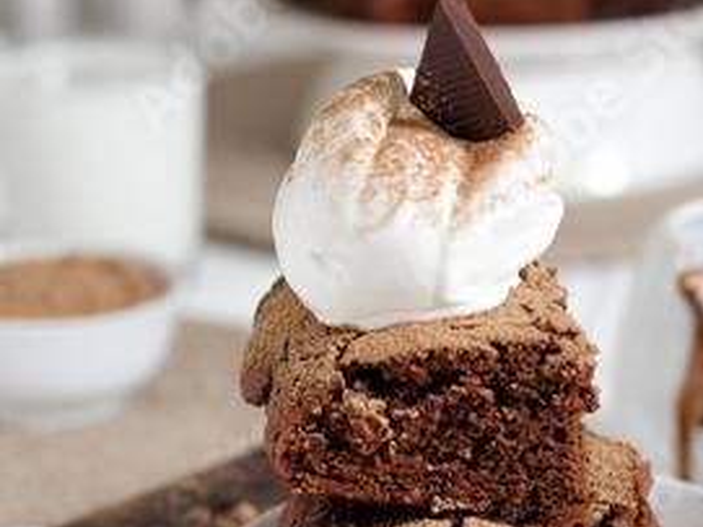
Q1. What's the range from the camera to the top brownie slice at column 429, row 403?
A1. Around 0.705 m

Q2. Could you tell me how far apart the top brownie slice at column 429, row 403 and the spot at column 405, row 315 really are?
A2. Around 0.022 m

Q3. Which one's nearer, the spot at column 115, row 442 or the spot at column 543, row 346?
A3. The spot at column 543, row 346

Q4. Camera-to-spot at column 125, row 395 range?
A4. Around 1.005 m

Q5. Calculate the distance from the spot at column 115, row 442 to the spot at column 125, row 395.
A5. Around 0.043 m

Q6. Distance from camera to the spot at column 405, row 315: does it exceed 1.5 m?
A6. No

